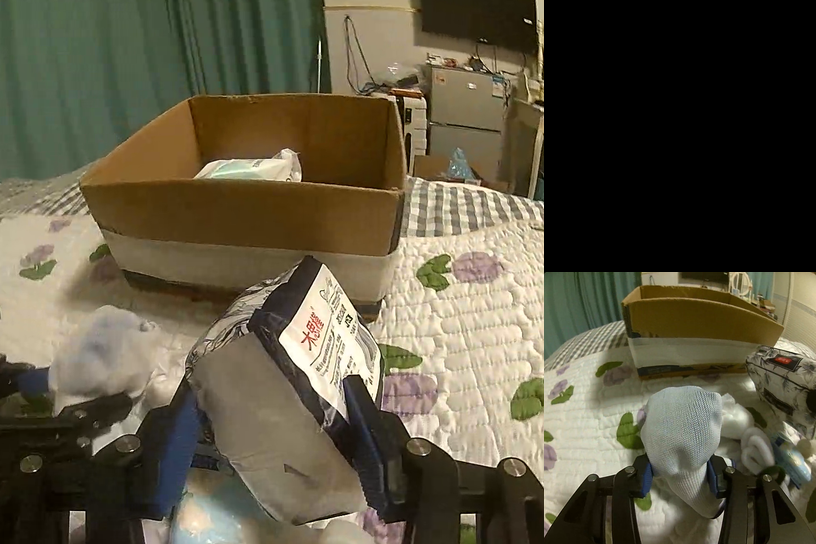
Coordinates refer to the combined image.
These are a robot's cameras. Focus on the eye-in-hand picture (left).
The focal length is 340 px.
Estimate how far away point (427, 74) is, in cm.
126.0
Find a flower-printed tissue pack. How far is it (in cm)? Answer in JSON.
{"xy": [290, 390], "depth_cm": 9.6}
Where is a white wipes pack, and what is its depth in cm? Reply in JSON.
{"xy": [251, 168], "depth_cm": 28.4}
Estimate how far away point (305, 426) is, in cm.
9.7
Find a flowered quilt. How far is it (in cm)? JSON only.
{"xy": [520, 319], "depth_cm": 18.4}
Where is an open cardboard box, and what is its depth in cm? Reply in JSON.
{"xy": [241, 214], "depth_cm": 18.6}
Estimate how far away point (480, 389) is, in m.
0.165
